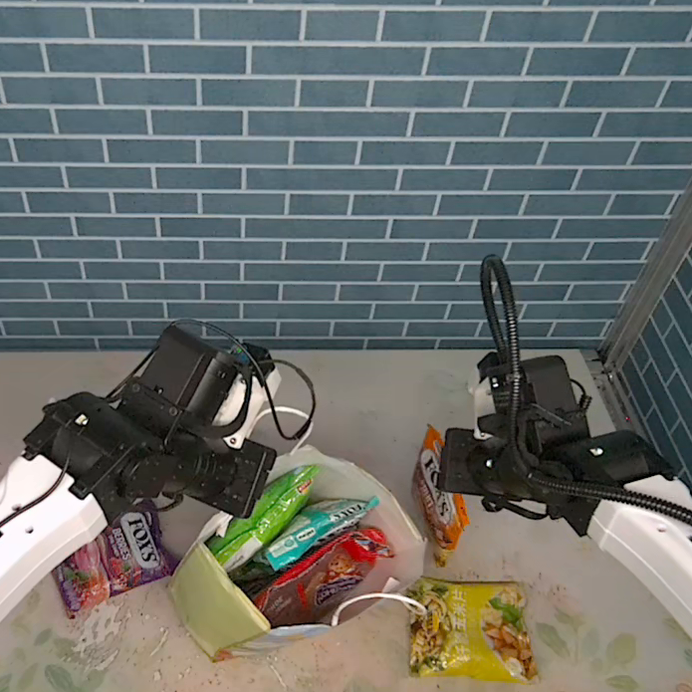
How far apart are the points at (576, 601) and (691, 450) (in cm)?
33.0
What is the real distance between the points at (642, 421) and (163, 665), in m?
0.87
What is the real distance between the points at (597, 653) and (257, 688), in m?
0.43
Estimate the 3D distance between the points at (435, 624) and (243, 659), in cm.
24.0
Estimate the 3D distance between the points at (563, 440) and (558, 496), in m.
0.07
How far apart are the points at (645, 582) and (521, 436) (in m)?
0.14
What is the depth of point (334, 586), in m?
0.86
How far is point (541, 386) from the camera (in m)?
0.62
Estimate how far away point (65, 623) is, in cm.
93.1
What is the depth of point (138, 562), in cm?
95.4
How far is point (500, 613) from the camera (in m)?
0.92
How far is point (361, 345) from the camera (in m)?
1.27
